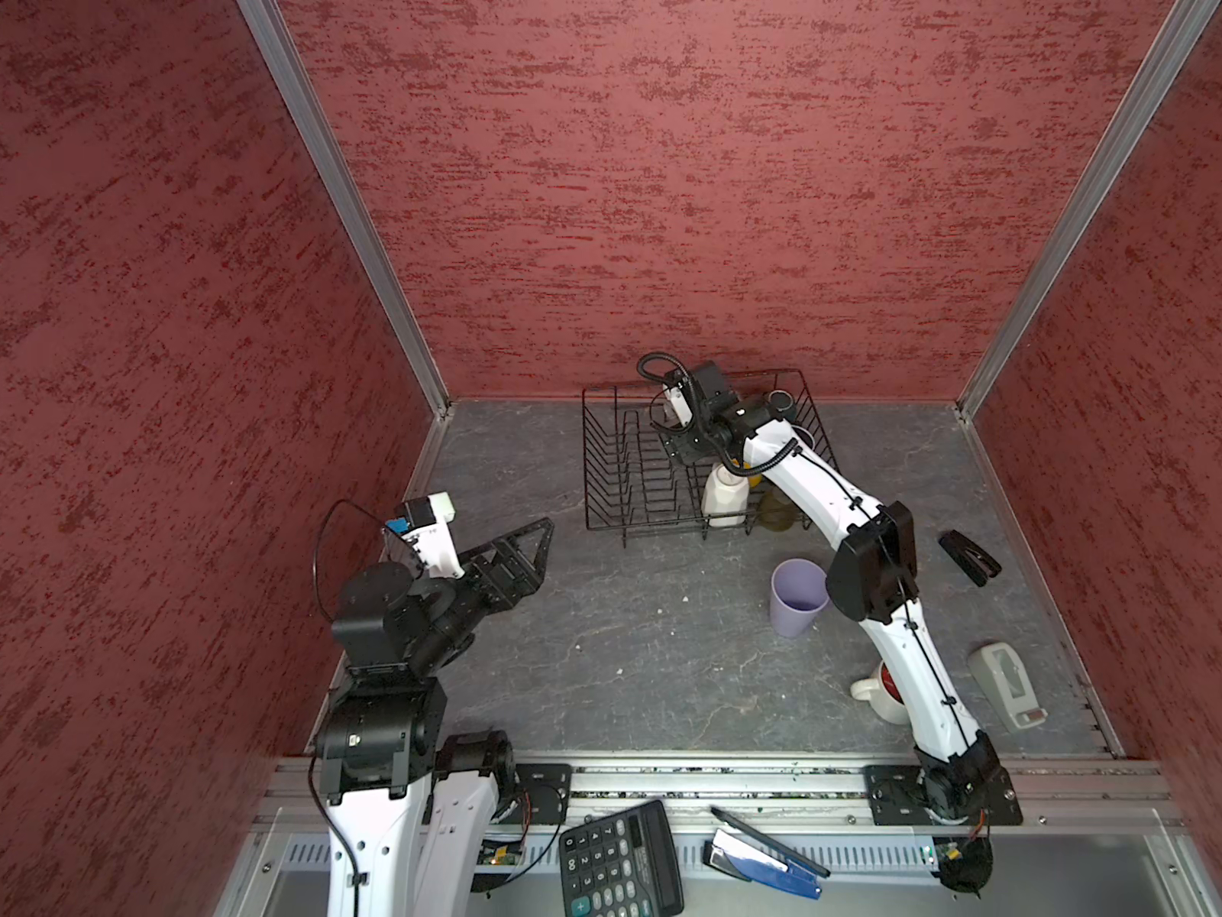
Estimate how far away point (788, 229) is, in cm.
95.4
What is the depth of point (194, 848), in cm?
63.6
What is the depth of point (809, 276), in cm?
102.5
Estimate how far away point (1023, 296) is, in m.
1.046
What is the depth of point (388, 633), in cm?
44.4
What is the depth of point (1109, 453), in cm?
87.6
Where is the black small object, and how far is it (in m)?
(980, 568), 0.966 m
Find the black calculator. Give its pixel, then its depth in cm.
(623, 862), 68.7 cm
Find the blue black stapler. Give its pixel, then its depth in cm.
(734, 848), 69.8 cm
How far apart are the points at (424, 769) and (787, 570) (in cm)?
53.9
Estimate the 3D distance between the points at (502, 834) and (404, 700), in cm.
40.6
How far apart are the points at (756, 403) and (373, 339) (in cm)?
73.5
